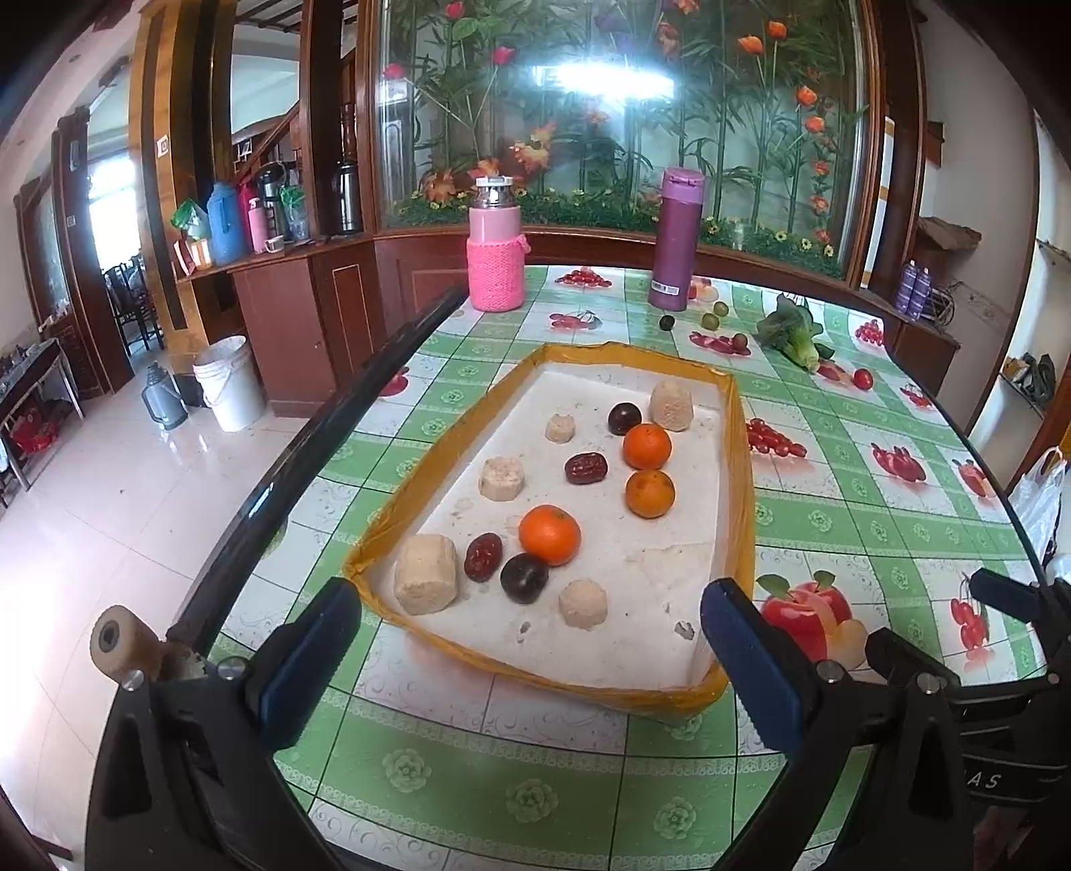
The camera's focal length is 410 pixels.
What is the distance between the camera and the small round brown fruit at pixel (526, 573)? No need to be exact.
21 cm
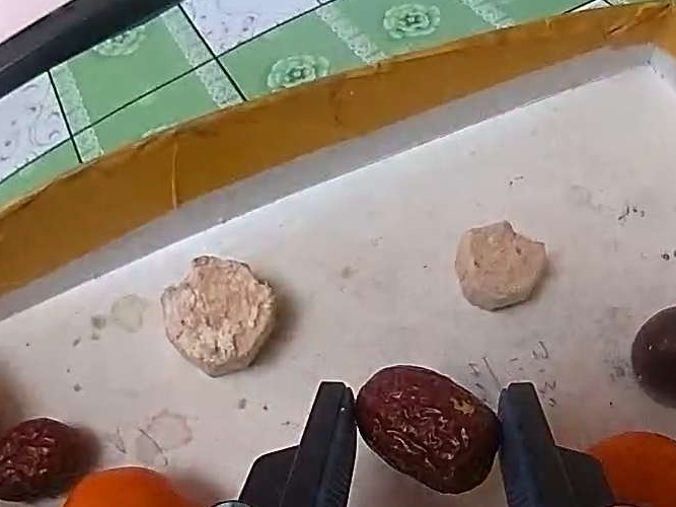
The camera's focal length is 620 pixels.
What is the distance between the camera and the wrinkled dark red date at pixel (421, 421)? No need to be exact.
12 cm
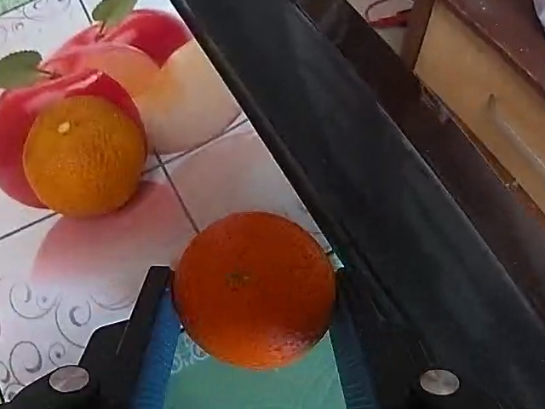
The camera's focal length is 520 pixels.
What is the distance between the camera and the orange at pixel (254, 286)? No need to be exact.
10 cm
